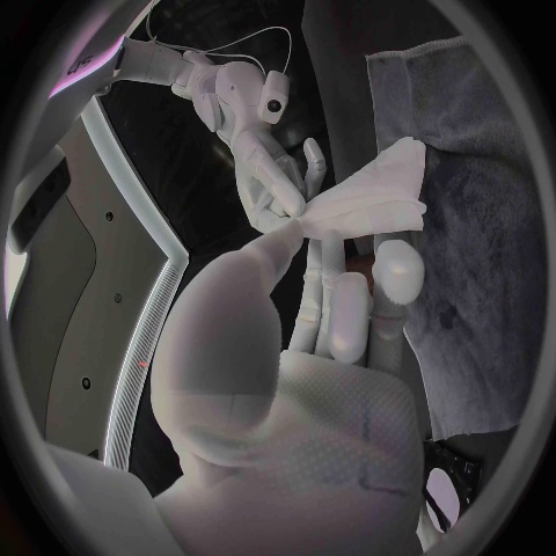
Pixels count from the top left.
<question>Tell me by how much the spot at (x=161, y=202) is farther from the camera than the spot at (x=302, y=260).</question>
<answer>30.9 cm</answer>
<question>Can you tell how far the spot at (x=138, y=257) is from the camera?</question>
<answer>107.6 cm</answer>
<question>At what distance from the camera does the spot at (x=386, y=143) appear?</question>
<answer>15.2 cm</answer>
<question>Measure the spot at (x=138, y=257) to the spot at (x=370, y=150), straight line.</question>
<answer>167.6 cm</answer>
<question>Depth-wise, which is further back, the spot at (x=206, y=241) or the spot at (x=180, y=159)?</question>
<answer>The spot at (x=206, y=241)</answer>
